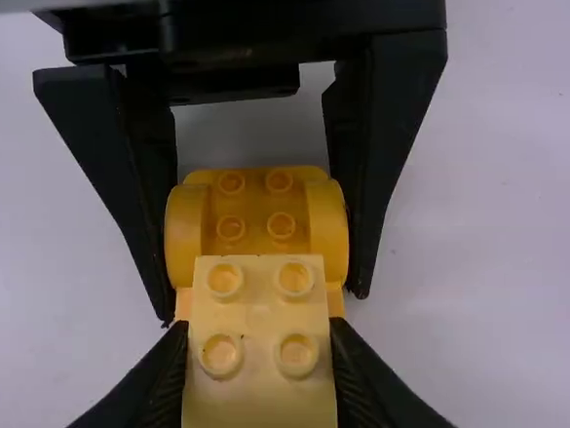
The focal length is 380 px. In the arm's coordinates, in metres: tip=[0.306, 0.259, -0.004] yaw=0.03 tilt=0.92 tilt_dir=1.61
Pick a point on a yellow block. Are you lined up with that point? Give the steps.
Yellow block: pixel (257, 369)
Going straight down, the gripper lands at: (263, 341)
Gap right in the image: about -0.001 m
Gap up in the image: about -0.007 m
Image right, in the arm's axes = (cos(yaw), sin(yaw)) = (cos(0.03), sin(0.03)) = (1.000, 0.030)
Image up, in the arm's axes = (-sin(yaw), cos(yaw)) = (-0.030, 1.000)
Move = gap right * image right + gap up * image up = -0.001 * (1.000, 0.030) + (-0.007) * (-0.030, 1.000) = (-0.001, -0.007) m
New position = tip + move = (0.306, 0.259) + (-0.001, -0.007) = (0.305, 0.252) m
Length of the move = sqrt((-0.001)^2 + (-0.007)^2) = 0.007 m
Lined up (within 0.02 m)? 0.007 < 0.02, so yes
